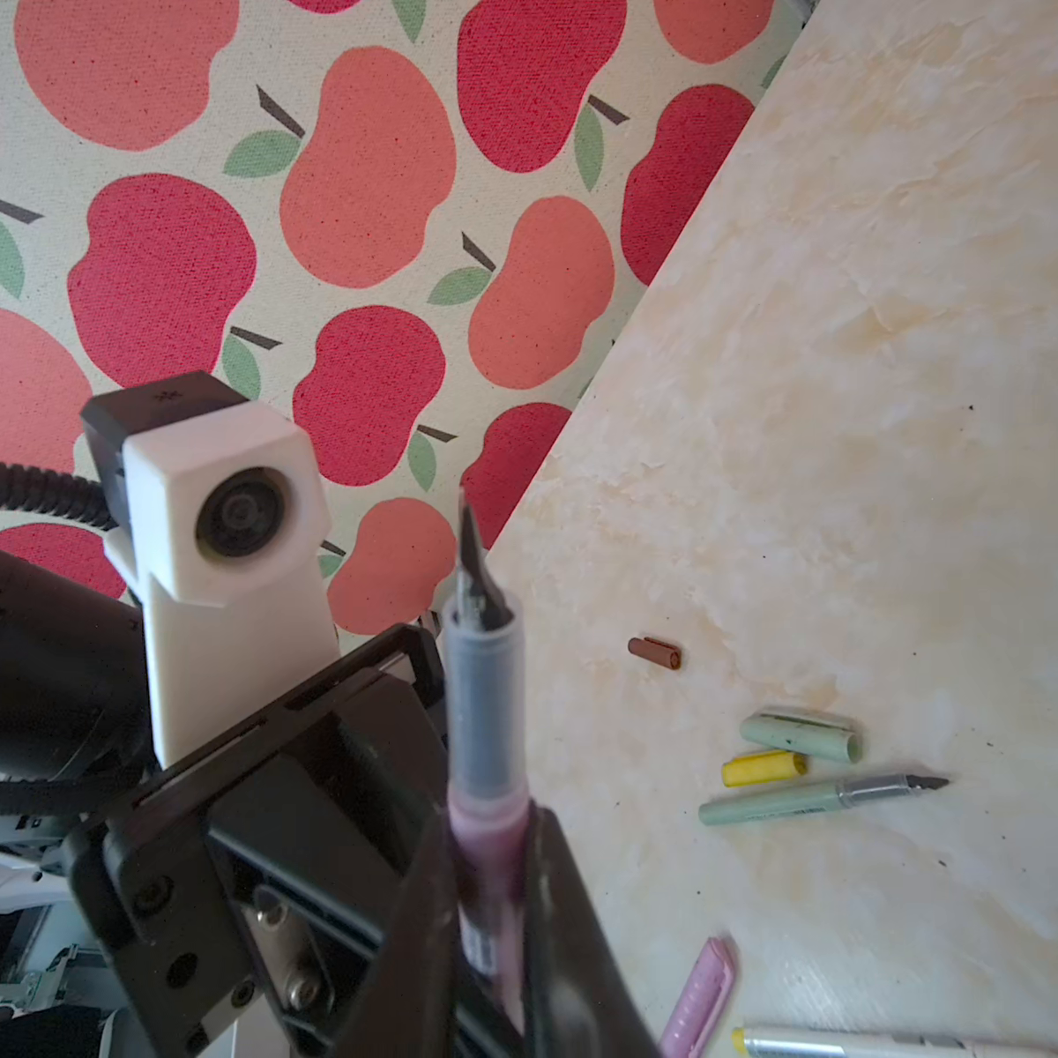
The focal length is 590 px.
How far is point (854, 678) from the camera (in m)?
0.289
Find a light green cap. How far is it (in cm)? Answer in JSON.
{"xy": [823, 736], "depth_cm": 28.2}
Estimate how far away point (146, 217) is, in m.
0.507
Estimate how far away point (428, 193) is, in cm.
55.6
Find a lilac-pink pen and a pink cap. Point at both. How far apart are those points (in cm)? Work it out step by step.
Lilac-pink pen: pixel (488, 802), depth ~ 8.3 cm
Pink cap: pixel (705, 994), depth ~ 28.5 cm
Gap in the image plane ~ 21.0 cm
Depth gap = 28.5 - 8.3 = 20.2 cm
Total distance = sqrt(gap in the image plane**2 + depth gap**2) = sqrt(21.0**2 + 20.2**2) = 29.1 cm
